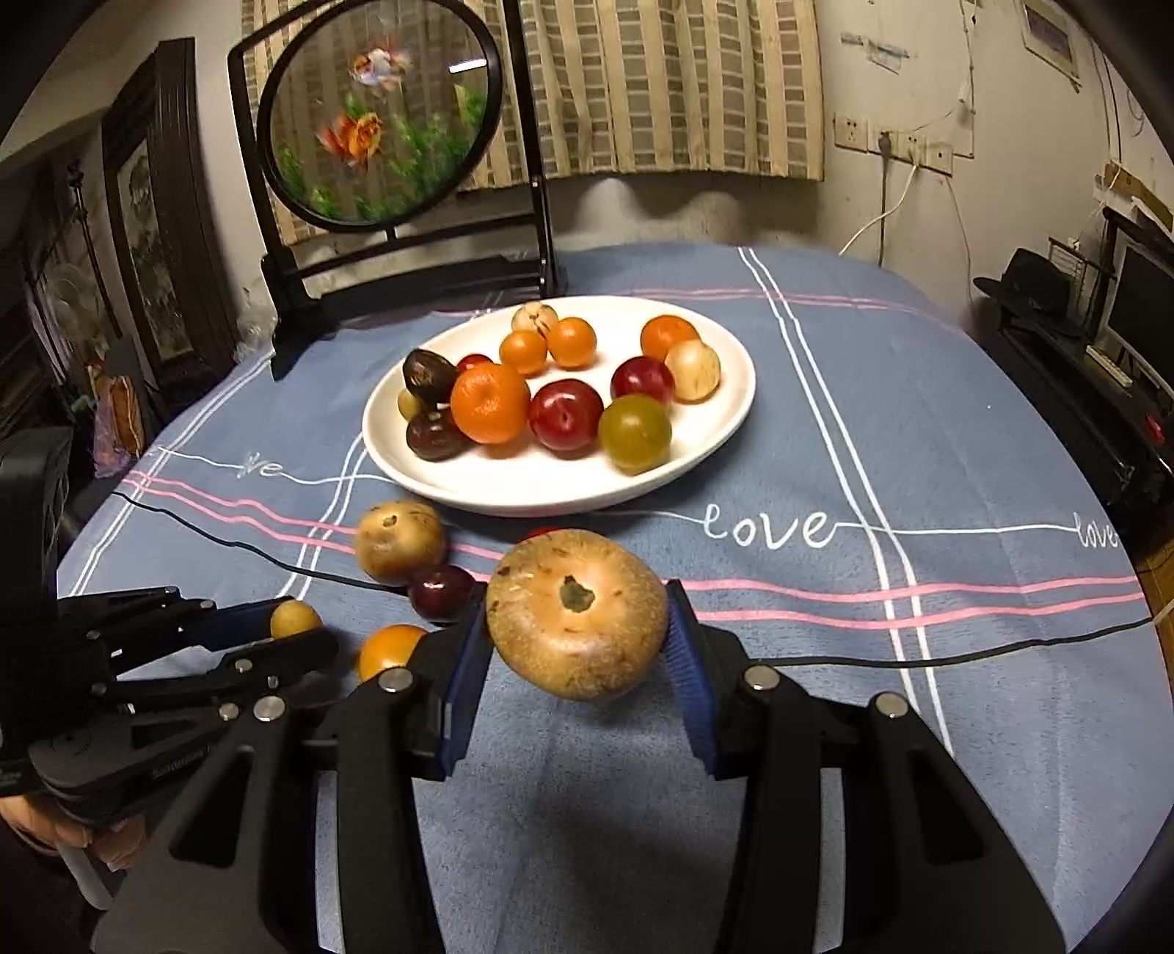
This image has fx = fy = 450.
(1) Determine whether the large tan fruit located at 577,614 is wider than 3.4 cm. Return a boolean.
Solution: true
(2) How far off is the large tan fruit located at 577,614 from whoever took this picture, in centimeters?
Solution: 10.0 cm
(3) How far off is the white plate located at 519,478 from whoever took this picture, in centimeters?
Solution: 24.9 cm
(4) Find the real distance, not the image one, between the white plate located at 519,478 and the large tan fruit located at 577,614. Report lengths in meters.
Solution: 0.156 m
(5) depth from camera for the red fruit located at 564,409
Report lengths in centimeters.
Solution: 23.7 cm
